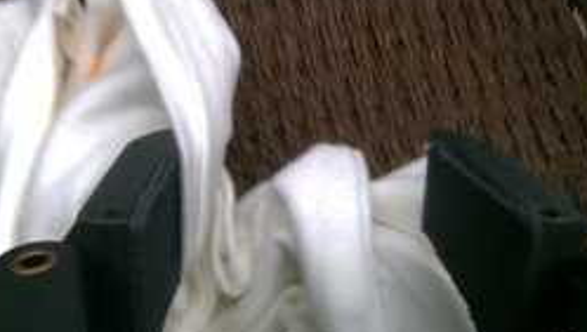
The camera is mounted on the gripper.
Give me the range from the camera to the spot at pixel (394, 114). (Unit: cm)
Roughly 20.6 centimetres
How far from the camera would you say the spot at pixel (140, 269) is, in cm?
Roughly 7.1 centimetres
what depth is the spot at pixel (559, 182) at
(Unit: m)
Roughly 0.208 metres
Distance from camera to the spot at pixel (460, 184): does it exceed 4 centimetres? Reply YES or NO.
YES
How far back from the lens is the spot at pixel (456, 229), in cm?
Roughly 9.2 centimetres
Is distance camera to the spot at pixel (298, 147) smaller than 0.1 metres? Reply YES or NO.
NO
